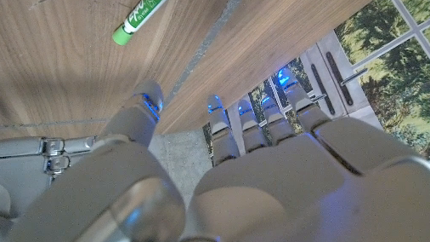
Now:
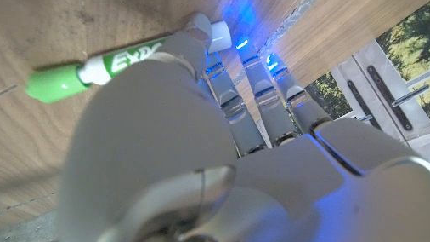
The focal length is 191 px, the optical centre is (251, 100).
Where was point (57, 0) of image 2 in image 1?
out of view
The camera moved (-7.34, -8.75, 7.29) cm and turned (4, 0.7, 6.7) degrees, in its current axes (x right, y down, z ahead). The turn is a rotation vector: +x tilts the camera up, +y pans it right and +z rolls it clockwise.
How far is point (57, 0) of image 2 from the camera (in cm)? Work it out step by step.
Match in image 1: out of view, so can't triangulate
Depth ~ 6.7 cm
